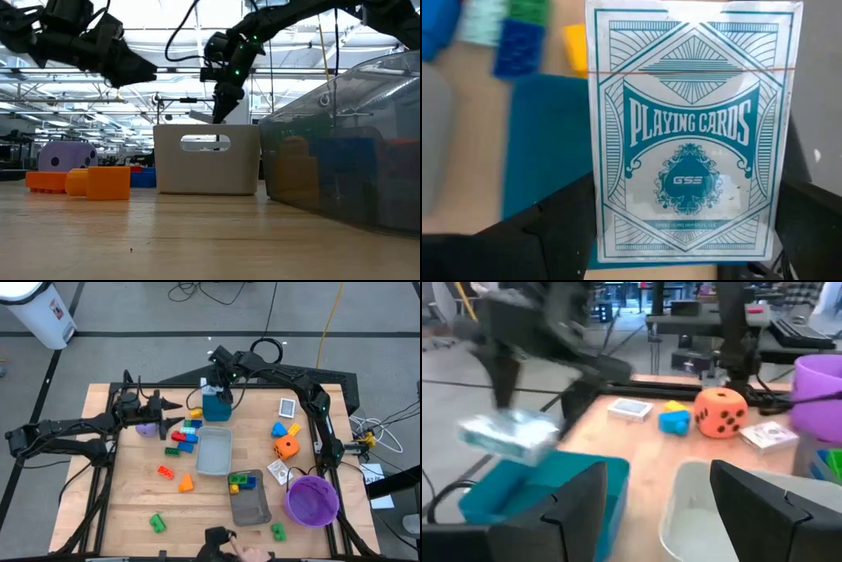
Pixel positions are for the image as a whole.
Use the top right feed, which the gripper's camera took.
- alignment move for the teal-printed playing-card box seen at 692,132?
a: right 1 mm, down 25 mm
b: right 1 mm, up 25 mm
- b: right 1 mm, up 25 mm
